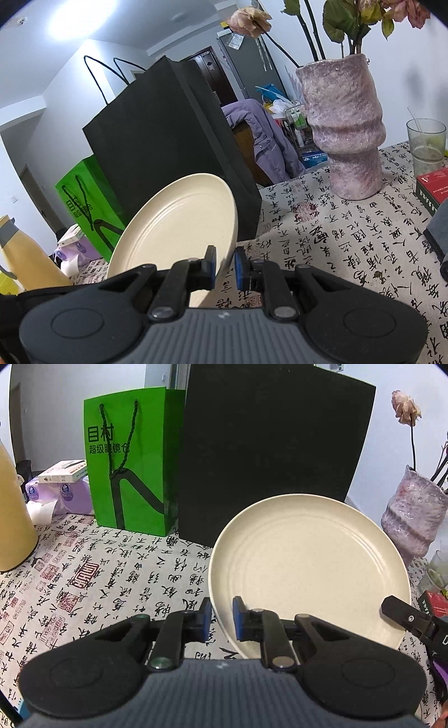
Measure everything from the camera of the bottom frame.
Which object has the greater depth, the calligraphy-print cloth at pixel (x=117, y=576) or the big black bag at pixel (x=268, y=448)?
the calligraphy-print cloth
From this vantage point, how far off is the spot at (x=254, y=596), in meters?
0.179 m.
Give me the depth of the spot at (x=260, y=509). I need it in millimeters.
That's 213 mm.
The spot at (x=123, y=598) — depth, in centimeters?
About 28.7 cm.
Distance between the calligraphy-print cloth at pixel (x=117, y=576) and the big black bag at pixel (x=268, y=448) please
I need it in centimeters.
roughly 30.8 cm
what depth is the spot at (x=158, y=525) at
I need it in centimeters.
I'd estimate 39.5 cm.
